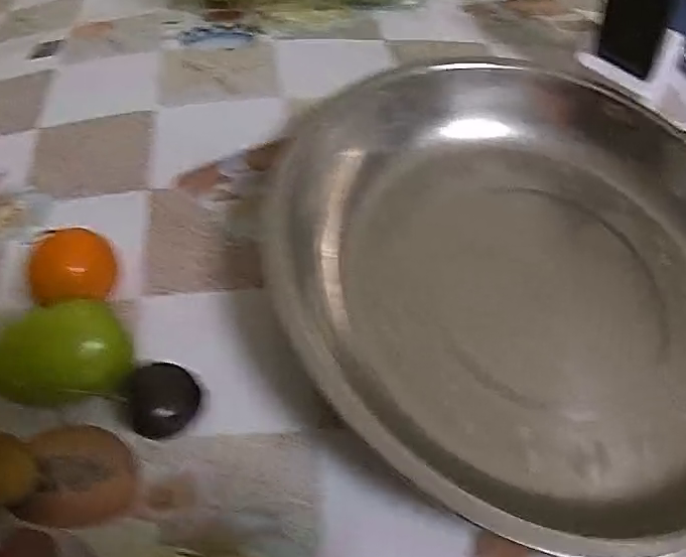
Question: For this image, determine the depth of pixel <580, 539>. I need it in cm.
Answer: 15.5 cm

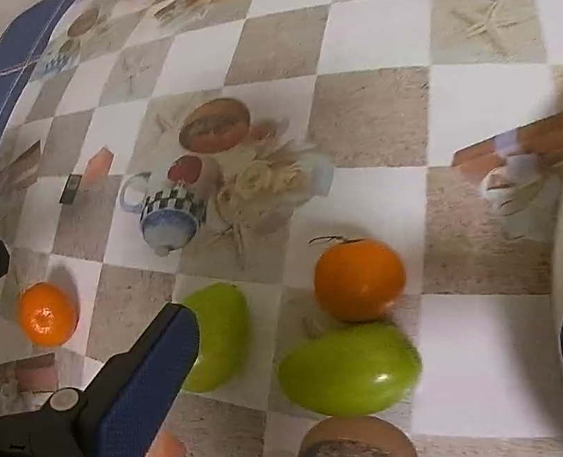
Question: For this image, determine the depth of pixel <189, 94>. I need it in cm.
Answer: 28.1 cm

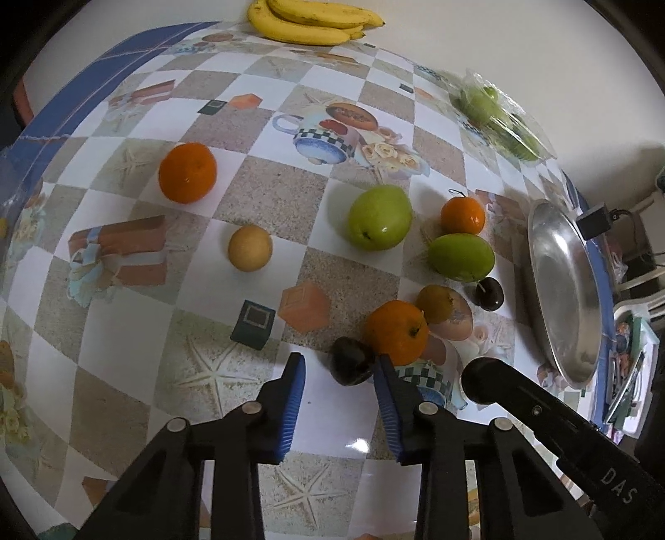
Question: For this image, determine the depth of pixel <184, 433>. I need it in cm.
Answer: 6.2 cm

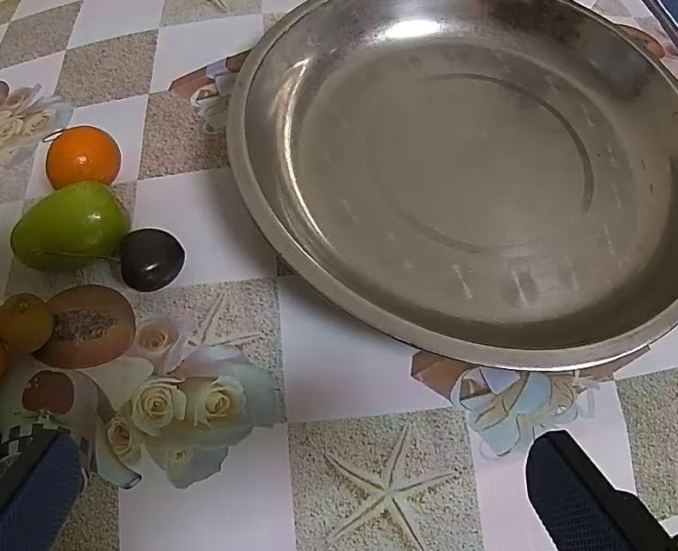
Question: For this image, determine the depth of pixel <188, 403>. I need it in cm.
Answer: 19.1 cm

